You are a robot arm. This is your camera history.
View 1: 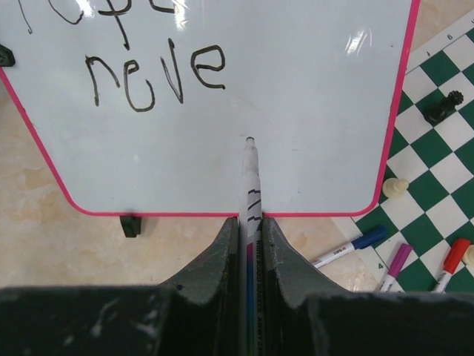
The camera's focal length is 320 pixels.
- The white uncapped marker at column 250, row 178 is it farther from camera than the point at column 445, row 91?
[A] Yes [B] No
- B
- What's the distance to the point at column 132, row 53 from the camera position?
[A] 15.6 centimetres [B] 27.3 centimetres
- B
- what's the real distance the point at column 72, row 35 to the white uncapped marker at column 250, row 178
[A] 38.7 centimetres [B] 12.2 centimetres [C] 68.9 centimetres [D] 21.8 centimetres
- D
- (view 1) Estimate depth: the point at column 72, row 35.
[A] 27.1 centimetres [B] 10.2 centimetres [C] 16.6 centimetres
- A
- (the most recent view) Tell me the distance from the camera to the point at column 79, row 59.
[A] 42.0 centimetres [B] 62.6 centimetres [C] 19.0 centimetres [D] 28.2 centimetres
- D
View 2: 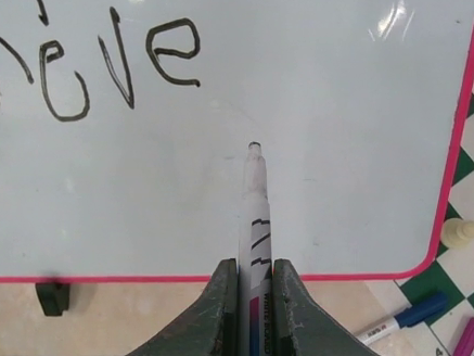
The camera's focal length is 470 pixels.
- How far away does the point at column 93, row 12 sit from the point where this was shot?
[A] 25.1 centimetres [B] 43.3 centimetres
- A
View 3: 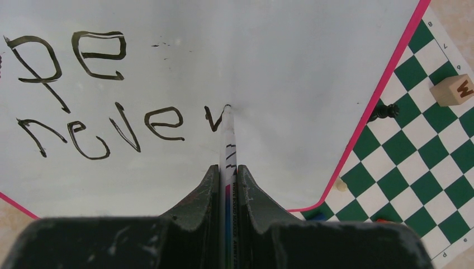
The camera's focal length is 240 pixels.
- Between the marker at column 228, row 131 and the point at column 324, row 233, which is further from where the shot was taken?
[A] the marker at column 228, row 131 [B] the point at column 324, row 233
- A
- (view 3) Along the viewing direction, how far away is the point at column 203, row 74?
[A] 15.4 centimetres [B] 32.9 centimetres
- A
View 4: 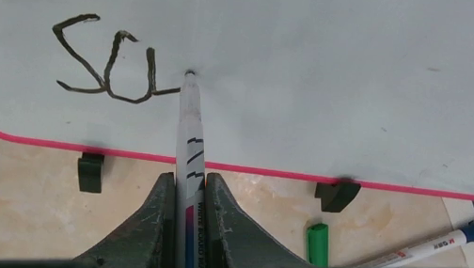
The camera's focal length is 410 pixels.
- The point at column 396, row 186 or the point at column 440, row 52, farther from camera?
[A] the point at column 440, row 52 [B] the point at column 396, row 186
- B
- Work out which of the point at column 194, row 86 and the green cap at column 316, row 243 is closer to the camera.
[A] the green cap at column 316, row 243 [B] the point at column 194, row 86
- B
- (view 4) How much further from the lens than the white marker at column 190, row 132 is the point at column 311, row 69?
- 2.9 centimetres
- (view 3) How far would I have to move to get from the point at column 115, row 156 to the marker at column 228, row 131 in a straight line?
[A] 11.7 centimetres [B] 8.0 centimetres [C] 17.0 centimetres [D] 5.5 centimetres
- A
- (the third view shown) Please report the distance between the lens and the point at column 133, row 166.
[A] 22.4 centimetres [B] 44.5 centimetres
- A
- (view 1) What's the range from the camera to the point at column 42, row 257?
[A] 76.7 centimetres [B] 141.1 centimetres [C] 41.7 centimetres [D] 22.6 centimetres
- C
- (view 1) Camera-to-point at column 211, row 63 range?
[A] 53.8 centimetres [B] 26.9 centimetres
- B
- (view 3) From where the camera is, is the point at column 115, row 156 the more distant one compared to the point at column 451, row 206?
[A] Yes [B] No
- B
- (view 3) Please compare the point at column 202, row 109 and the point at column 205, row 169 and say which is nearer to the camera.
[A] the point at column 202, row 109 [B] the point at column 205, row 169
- A
